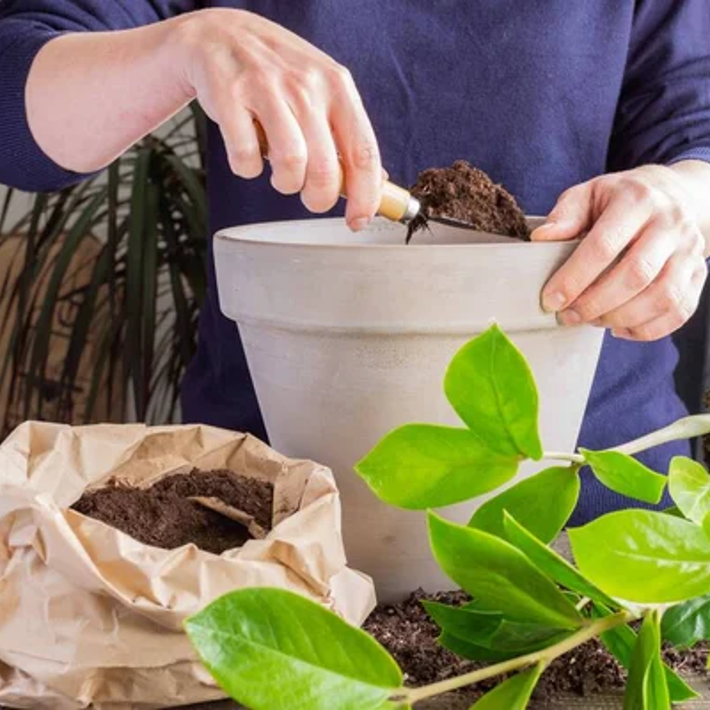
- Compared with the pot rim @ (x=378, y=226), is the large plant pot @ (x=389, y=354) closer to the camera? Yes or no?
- Yes
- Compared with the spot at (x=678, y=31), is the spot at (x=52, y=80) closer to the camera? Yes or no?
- Yes
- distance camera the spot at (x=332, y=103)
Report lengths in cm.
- Its depth is about 105.2 cm.
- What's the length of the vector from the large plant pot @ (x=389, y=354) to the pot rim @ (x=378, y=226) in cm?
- Roughly 18.1 cm in a straight line.
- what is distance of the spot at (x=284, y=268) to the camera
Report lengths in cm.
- Depth: 101.4 cm.
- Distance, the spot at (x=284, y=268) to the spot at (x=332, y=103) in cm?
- It comes to 10.9 cm.
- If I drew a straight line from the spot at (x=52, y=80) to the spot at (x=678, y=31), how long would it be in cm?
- Best guess: 55.0 cm.
